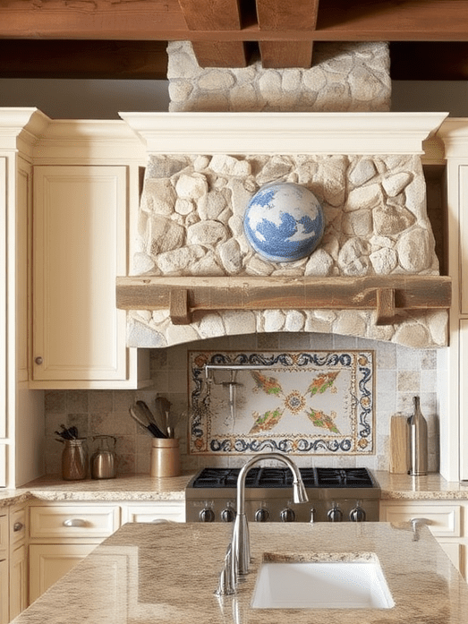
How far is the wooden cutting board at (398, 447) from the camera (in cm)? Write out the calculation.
Opposite edges: (399, 413), (399, 473)
Physical size ≈ 29.8 cm
Size in pixels = 473 − 413 = 60 px
Focal length ≈ 980 px
Distance = focal length × physical size ÷ size in pixels = 980 × 29.8 ÷ 60 = 486.7 cm
